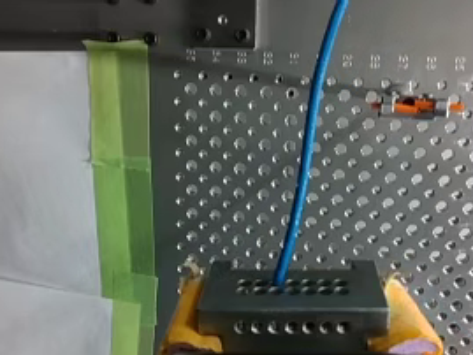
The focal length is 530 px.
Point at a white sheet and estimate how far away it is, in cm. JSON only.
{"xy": [2, 197], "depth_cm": 46.6}
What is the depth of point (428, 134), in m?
0.40
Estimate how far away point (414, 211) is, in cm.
41.3
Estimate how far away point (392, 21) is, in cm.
38.1
